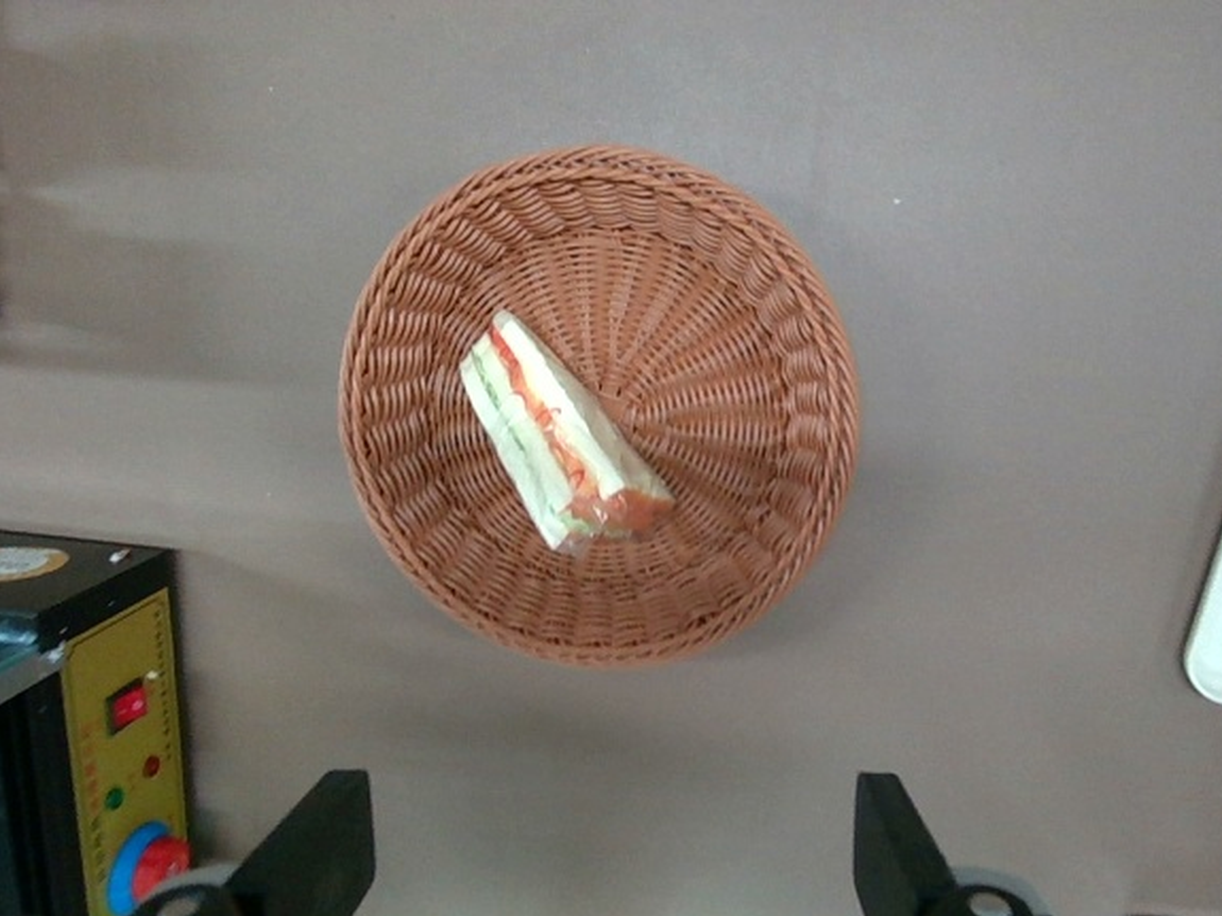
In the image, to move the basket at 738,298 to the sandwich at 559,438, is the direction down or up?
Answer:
down
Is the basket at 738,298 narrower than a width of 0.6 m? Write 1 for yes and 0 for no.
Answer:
1
